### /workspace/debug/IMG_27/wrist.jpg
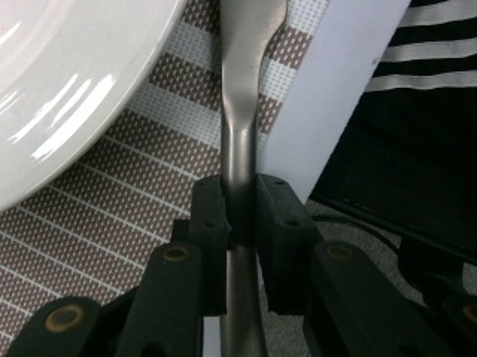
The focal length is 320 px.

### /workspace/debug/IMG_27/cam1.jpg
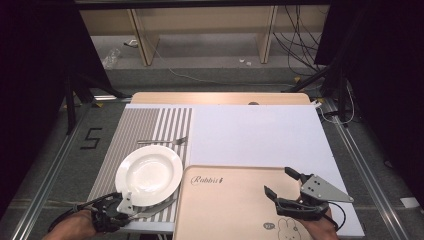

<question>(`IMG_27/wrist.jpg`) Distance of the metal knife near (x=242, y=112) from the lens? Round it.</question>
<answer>9 cm</answer>
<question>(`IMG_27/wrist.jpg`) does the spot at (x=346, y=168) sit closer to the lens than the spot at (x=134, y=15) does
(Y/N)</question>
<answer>N</answer>
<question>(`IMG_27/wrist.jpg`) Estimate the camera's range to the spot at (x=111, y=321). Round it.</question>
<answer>6 cm</answer>
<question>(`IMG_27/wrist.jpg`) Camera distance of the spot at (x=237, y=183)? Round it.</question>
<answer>9 cm</answer>
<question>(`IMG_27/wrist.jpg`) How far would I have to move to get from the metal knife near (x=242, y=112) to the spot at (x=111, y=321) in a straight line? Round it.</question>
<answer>6 cm</answer>
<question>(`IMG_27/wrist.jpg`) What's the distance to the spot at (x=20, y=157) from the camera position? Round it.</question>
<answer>8 cm</answer>
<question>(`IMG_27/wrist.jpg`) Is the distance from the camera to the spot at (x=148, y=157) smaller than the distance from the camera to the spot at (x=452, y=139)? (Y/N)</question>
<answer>Y</answer>
